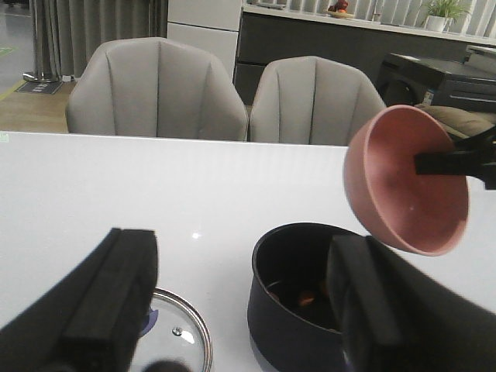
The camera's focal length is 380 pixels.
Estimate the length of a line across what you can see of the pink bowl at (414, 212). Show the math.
True size ~ 12.9 cm
Opposite edges: (379, 113), (431, 255)
Size in pixels = sqrt((431 - 379)**2 + (255 - 113)**2) = 151 px
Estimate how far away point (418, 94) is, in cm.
206.7
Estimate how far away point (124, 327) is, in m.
0.08
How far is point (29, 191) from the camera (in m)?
0.61
